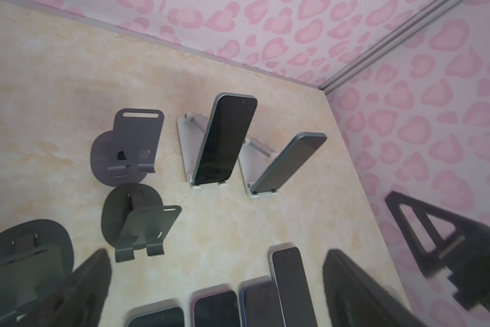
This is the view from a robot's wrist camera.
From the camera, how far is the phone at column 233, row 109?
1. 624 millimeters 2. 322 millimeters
2
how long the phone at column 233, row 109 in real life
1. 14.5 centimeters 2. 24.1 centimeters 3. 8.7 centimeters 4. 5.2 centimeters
1
